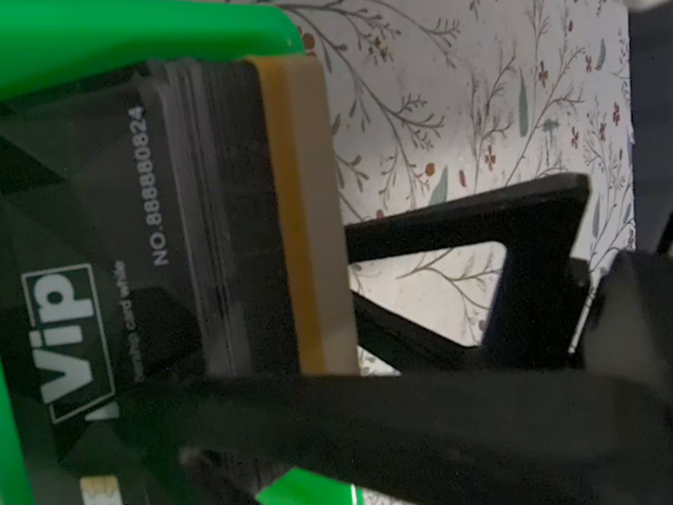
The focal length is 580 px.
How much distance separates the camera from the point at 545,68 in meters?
0.398

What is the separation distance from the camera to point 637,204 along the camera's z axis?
60.4 cm

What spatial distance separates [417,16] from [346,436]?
0.230 m

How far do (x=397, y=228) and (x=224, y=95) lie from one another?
69 mm

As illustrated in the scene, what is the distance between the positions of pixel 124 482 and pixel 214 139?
67 mm

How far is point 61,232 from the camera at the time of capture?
10.3 cm

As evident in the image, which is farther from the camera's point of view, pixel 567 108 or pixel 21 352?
pixel 567 108

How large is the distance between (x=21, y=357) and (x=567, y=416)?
3.61 inches

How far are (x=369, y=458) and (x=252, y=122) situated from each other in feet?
0.228

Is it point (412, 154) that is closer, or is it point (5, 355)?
point (5, 355)

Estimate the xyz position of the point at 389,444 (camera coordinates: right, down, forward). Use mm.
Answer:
(6, 23, 78)

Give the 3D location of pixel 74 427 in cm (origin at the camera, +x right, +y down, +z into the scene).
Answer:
(-5.2, 3.3, 10.7)

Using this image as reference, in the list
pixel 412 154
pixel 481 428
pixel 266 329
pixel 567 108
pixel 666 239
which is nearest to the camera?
pixel 481 428

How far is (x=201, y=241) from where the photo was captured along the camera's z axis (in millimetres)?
110

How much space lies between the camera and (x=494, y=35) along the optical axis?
0.341 m

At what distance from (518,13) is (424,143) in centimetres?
12.6

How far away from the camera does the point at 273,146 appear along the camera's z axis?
0.127 meters

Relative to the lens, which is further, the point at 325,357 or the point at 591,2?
the point at 591,2

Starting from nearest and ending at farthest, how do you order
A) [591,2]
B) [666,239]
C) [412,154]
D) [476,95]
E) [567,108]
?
[666,239], [412,154], [476,95], [567,108], [591,2]

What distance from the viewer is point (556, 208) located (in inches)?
6.45

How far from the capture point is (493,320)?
17.6cm

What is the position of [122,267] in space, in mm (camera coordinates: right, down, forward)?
(-40, 3, 105)

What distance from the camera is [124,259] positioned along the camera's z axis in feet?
0.346
